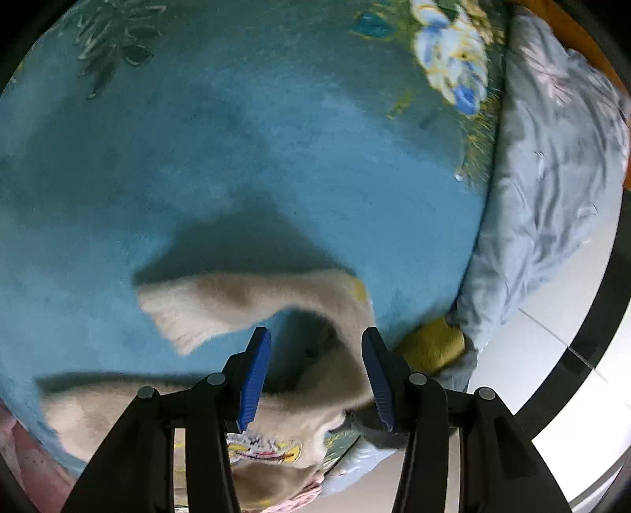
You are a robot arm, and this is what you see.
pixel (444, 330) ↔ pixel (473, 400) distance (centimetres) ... 39.1
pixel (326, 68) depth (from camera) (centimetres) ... 12.0
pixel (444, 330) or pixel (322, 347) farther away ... pixel (444, 330)
